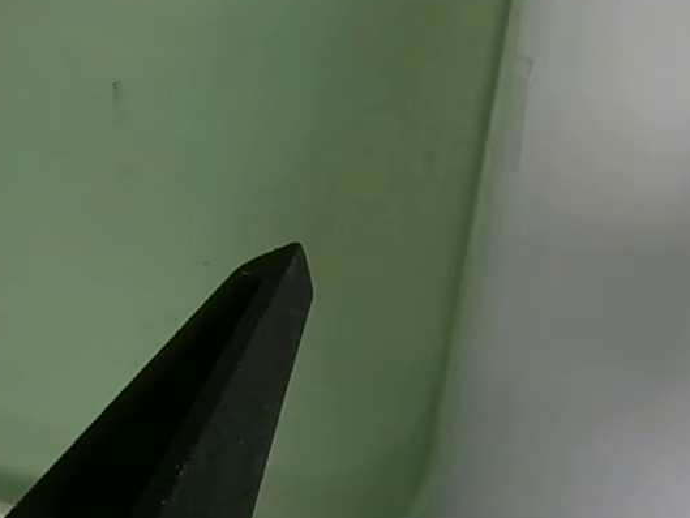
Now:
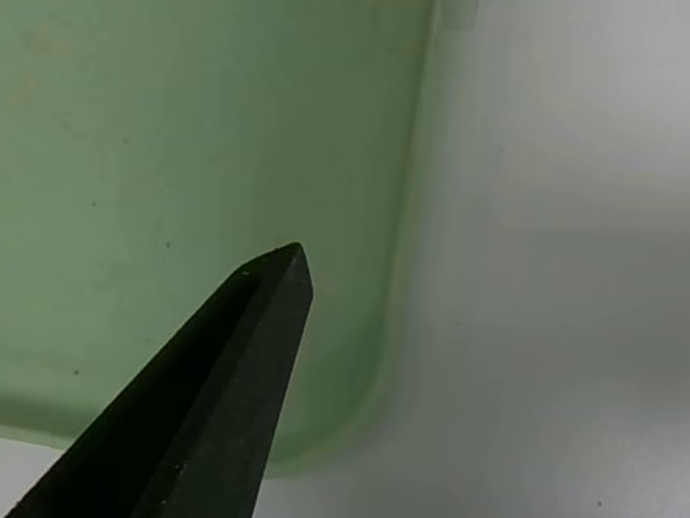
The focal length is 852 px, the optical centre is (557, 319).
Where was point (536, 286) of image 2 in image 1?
[570, 398]
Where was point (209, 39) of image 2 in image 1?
[282, 175]
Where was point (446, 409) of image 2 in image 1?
[487, 508]
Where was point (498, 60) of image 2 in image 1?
[538, 196]
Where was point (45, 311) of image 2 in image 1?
hidden
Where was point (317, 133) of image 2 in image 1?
[376, 259]
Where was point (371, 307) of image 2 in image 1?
[421, 415]
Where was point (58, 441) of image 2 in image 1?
out of view
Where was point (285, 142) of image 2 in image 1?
[347, 267]
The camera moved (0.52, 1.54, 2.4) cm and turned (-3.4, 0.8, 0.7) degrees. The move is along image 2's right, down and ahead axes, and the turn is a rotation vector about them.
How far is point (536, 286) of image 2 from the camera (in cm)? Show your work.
Same point in image 1: (570, 398)
Lens distortion: small
With the camera's turn undone = (570, 398) rotated by (3.4, -0.8, -0.7) degrees = (559, 347)
Disparity in y = 347 - 286 = 61 px
Pixels from centre = 347 - 319 = 28 px
Depth = (focal length × move down - pixels from centre × move ahead) / disparity = (852 × 1.54 - 28 × 2.4) / 61 = (1312.08 - 67.2) / 61 = 1244.88 / 61 = 20.4 cm
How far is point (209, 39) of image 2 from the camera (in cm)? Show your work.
Same point in image 1: (282, 175)
Lens distortion: small
With the camera's turn undone = (282, 175) rotated by (3.4, -0.8, -0.7) degrees = (263, 125)
Disparity in y = 125 - 39 = 86 px
Pixels from centre = 125 - 319 = -194 px
Depth = (focal length × move down - pixels from centre × move ahead) / disparity = (852 × 1.54 - (-194) × 2.4) / 86 = (1312.08 - (-465.6)) / 86 = 1777.68 / 86 = 20.7 cm
